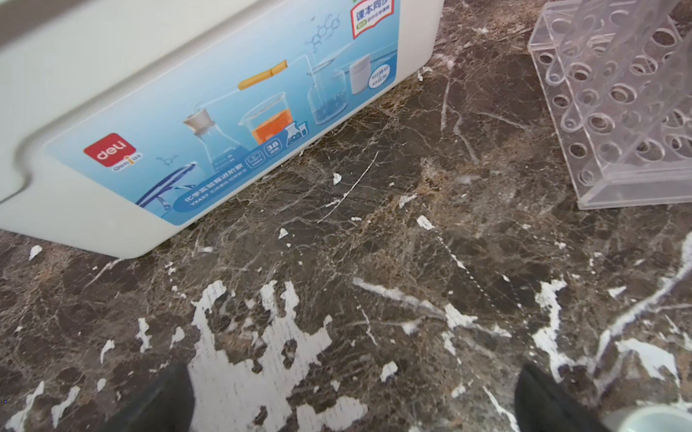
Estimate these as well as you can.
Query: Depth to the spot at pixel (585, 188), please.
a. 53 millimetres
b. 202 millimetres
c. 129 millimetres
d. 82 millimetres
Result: b
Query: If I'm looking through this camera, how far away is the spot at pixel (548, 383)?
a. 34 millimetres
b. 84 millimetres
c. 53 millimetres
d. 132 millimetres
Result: b
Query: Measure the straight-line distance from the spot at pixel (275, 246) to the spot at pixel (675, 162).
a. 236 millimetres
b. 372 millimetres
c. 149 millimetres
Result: a
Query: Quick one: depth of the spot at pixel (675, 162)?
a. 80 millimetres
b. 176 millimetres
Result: b
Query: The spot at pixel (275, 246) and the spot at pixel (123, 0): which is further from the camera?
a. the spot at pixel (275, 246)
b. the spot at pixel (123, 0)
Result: a
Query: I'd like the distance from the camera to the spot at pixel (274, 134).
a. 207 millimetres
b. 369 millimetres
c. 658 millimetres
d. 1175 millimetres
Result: a
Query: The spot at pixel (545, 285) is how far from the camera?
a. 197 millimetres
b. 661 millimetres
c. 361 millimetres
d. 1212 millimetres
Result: a
